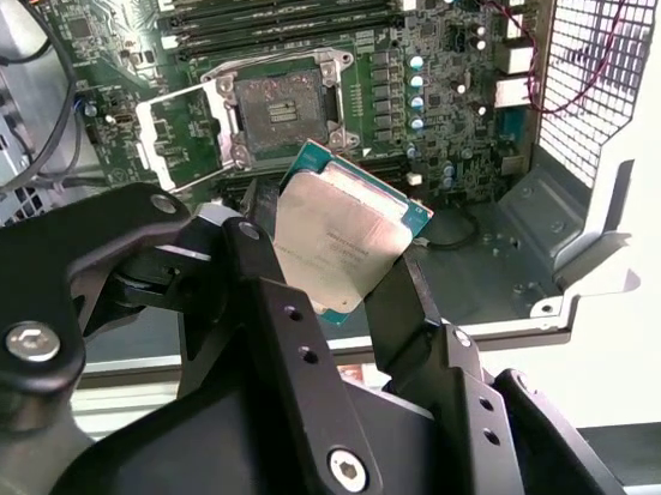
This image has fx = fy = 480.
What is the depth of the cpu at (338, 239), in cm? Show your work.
Physical size ≈ 4.1 cm
Opposite edges: (277, 203), (387, 269)
Apparent size = √((387 - 277)² + (269 - 203)²) = 128 px
Depth = focal length · physical size / apparent size = 480 · 4.1 / 128 = 15.4 cm
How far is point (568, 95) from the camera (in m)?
0.260
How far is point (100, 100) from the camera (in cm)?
33.1
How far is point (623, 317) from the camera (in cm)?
24.1
